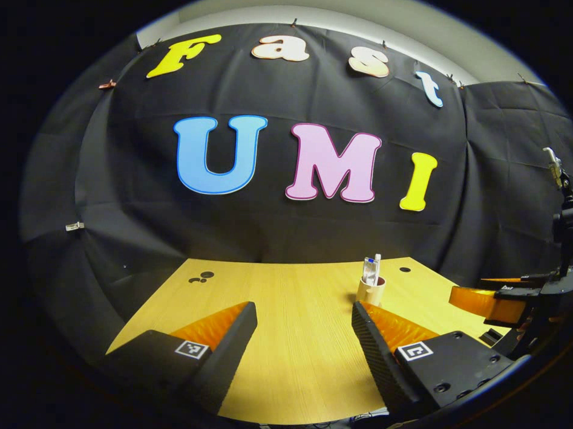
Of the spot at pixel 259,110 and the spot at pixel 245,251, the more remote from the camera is the spot at pixel 245,251.
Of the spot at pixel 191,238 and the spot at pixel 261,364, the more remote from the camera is the spot at pixel 191,238.
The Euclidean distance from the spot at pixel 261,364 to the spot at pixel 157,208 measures 693 millimeters.
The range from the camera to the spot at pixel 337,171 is 663 millimeters.
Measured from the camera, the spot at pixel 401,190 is 701 millimeters away.
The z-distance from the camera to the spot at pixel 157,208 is 646 millimeters.
